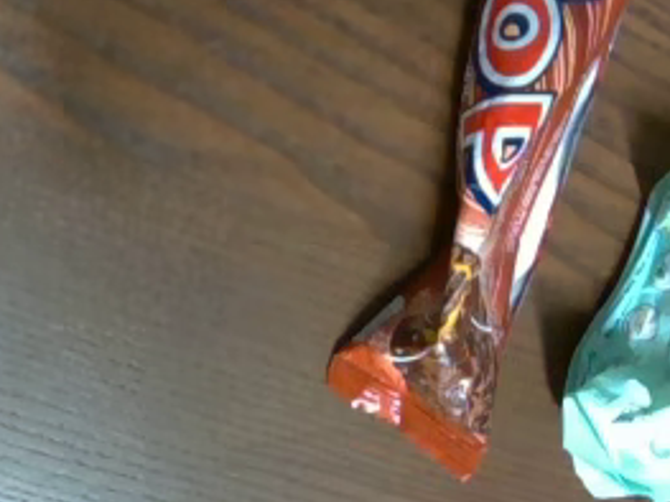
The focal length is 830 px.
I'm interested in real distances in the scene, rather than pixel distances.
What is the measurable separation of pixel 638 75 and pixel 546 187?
5.7 cm

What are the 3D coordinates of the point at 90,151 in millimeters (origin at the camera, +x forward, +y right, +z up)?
(228, -69, 28)

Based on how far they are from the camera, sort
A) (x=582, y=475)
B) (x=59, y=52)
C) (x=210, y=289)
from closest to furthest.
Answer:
(x=59, y=52) < (x=210, y=289) < (x=582, y=475)

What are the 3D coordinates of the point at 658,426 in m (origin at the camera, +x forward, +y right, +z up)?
(0.249, 0.092, -0.051)

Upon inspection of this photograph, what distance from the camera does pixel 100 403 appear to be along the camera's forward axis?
0.785 feet

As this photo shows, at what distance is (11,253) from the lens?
22.6 cm

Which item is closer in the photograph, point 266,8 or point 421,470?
point 266,8

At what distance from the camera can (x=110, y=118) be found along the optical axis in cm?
22.9

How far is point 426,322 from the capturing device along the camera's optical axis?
9.28 inches

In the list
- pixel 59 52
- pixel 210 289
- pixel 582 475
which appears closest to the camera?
pixel 59 52

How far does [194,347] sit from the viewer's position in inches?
9.66

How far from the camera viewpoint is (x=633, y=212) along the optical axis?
11.09 inches

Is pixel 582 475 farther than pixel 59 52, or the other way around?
pixel 582 475

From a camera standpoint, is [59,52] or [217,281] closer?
[59,52]

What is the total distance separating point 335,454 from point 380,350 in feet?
0.14

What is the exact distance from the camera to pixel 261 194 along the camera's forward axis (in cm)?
24.5

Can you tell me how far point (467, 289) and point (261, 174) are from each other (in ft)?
0.22

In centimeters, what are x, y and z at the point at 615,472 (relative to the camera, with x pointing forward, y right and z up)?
(26.0, 8.4, -6.8)

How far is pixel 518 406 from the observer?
281 millimetres

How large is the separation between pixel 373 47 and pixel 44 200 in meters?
0.10

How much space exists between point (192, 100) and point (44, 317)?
0.07 metres

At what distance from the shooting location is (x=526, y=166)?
0.23 meters

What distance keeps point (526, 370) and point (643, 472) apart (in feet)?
0.15
